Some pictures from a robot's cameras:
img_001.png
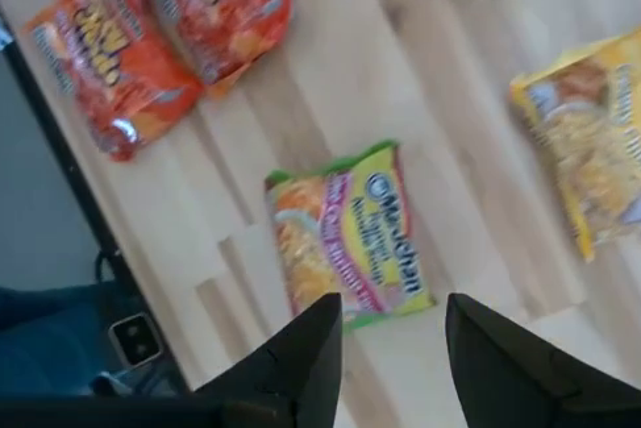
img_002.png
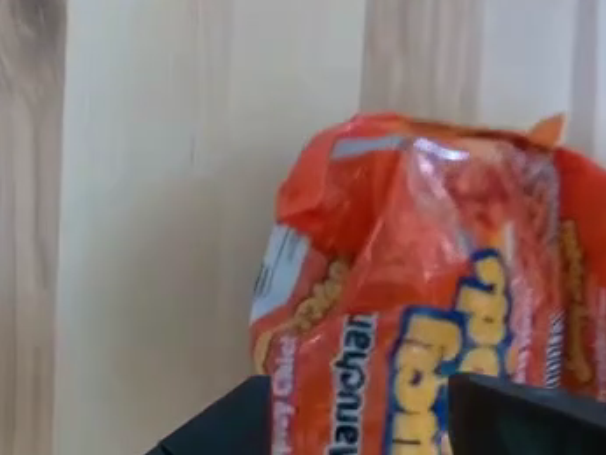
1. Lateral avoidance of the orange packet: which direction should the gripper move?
Left.
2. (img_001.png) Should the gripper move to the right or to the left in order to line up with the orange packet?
Left.
